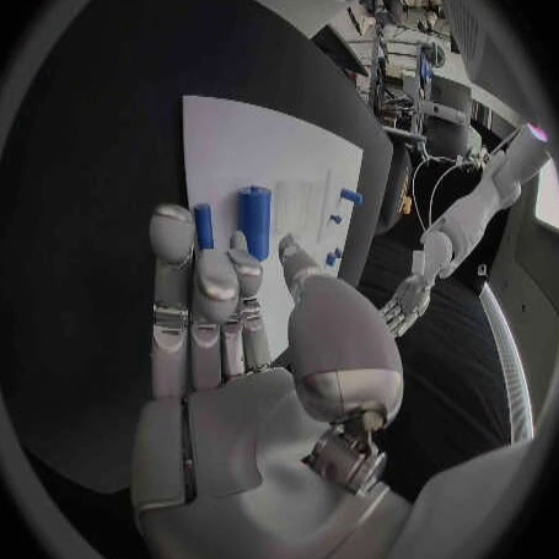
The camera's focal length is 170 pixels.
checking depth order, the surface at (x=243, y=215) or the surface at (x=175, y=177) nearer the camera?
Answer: the surface at (x=175, y=177)
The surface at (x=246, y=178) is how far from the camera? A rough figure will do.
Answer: 0.16 m
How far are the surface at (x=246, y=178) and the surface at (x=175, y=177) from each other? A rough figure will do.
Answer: 0.07 m
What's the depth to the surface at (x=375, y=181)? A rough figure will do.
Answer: 0.46 m
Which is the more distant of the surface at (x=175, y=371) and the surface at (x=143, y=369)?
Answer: the surface at (x=143, y=369)
